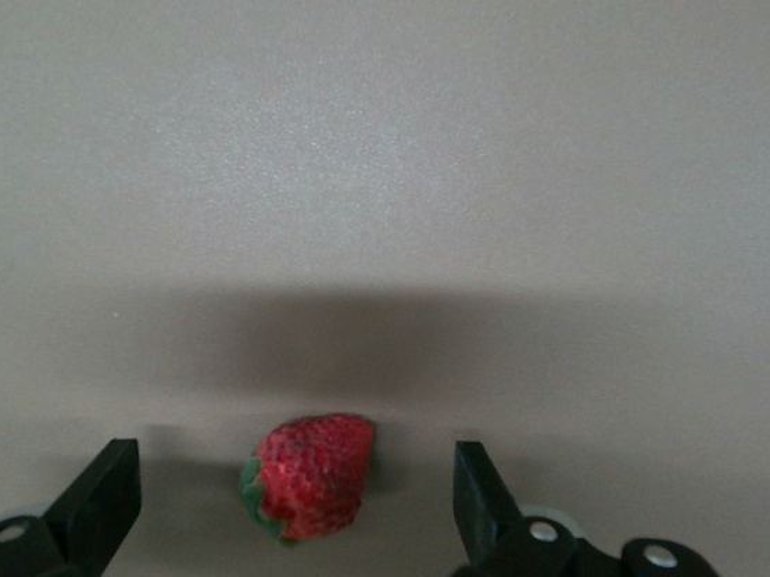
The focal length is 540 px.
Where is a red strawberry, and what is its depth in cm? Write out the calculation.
Position in the image: (304, 479)
Edges: (292, 544), (314, 418)
Size in the image = √((314 - 292)² + (544 - 418)²) = 128 px
Actual size ≈ 3.3 cm
Distance = focal length × actual size / size in the image = 540 × 3.3 / 128 = 13.9 cm
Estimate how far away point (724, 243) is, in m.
0.151
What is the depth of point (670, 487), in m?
0.154
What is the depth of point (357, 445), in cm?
14.8
